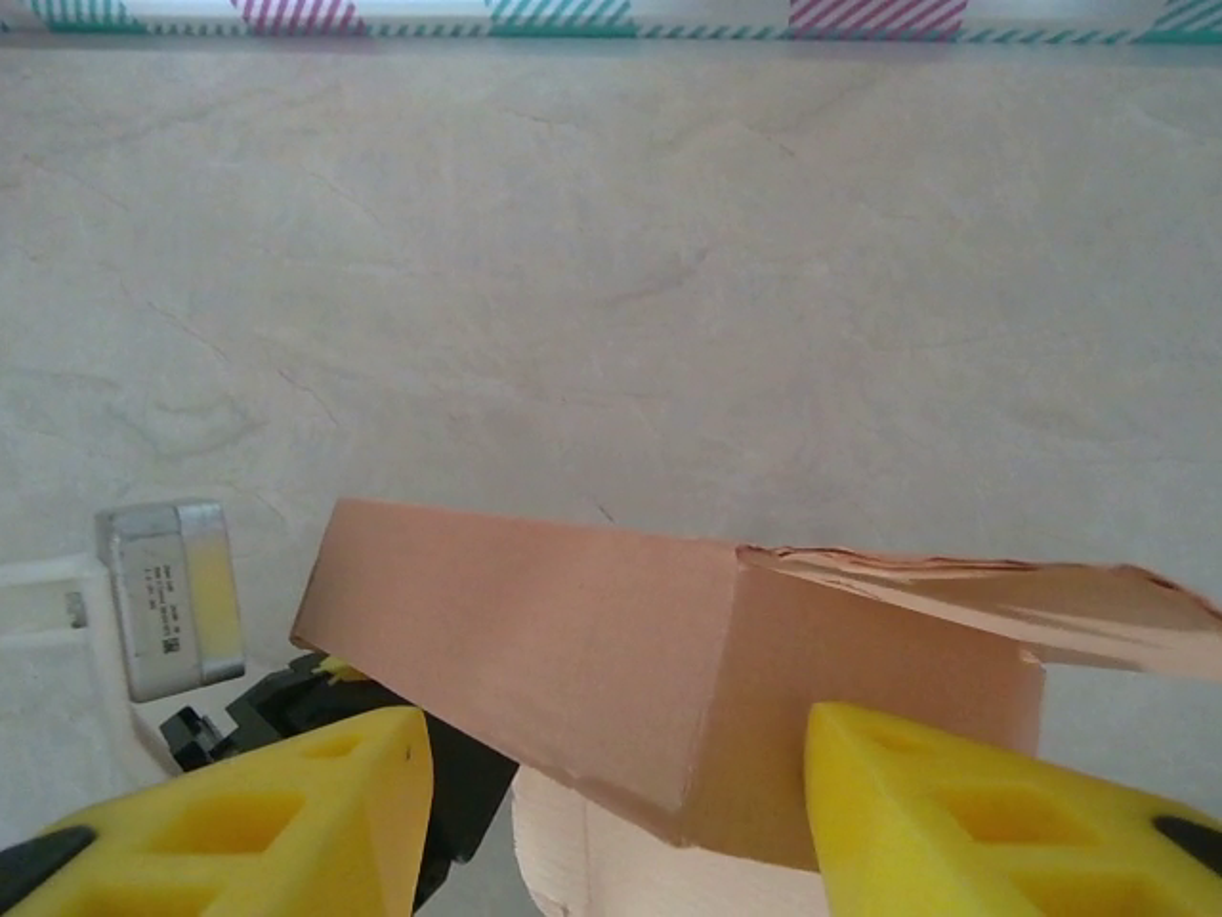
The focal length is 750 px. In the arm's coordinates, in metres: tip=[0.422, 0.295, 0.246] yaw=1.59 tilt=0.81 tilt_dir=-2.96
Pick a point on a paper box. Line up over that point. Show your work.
Paper box: pixel (652, 669)
Where the gripper would land: (620, 743)
Offset right in the image ≈ 0.004 m
Offset up in the image ≈ 0.009 m
Image right, in the arm's axes = (cos(yaw), sin(yaw)) = (cos(1.59), sin(1.59)) = (-0.019, 1.000)
Image up, in the arm's axes = (-sin(yaw), cos(yaw)) = (-1.000, -0.019)
Move = offset right × image right + offset up × image up = 0.004 × (-0.019, 1.000) + 0.009 × (-1.000, -0.019) = (-0.009, 0.004) m
Target = tip + move = (0.422, 0.295) + (-0.009, 0.004) = (0.413, 0.299) m
Length of the move = √((-0.009)² + 0.004²) = 0.010 m
Lined up to begin with (within 0.02 m)? 0.010 < 0.02, so yes
